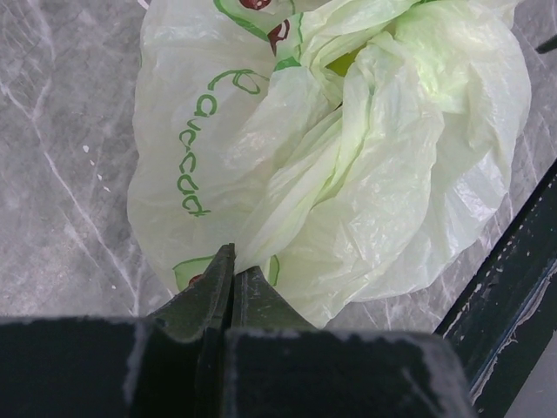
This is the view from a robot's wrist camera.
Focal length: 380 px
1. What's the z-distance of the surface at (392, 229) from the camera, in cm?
Approximately 15.2 cm.
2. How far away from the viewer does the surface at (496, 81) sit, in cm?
Somewhere near 15.3 cm.
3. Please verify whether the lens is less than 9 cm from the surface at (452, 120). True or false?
false
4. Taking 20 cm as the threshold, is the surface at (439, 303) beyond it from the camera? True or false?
true
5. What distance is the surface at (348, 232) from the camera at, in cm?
Roughly 14.8 cm from the viewpoint.
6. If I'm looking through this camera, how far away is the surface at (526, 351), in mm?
It's 400 mm away.
